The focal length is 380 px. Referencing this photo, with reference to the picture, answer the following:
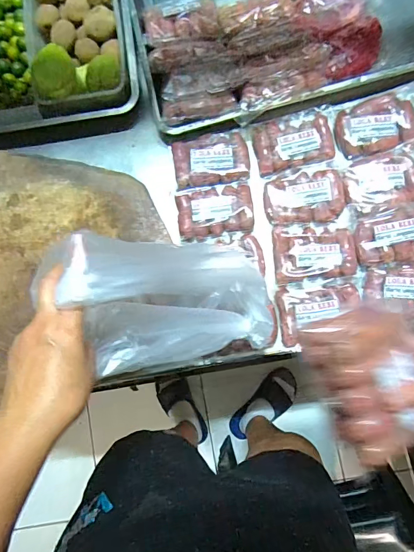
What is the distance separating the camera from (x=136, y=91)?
0.67 meters

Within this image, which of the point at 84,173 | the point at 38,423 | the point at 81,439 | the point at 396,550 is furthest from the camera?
the point at 81,439

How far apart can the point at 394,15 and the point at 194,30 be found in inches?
13.94

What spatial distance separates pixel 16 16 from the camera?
2.181ft

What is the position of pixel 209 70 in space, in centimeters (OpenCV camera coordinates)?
(0.5, -33.8, 63.1)

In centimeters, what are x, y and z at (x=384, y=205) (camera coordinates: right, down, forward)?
(28.8, -11.5, 62.3)

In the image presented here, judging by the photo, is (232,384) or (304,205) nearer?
(304,205)

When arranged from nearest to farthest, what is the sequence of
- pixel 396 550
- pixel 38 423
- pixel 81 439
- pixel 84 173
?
pixel 38 423
pixel 84 173
pixel 396 550
pixel 81 439

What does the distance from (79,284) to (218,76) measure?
463mm

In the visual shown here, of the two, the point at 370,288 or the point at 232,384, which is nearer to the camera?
the point at 370,288

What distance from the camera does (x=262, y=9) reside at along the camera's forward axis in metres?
0.66

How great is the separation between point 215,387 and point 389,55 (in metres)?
0.99

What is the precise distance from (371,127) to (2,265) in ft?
2.07

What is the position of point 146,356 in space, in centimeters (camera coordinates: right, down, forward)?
(-6.6, 8.8, 42.0)

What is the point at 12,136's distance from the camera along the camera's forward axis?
27.66 inches

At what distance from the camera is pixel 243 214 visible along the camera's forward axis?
64.3cm

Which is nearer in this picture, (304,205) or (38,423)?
(38,423)

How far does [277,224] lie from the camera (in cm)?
64.1

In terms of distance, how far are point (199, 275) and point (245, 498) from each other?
0.29 metres

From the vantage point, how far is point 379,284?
0.61 m

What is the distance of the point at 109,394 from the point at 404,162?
3.547ft

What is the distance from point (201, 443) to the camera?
1.21 meters

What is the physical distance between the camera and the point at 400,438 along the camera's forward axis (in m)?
0.36
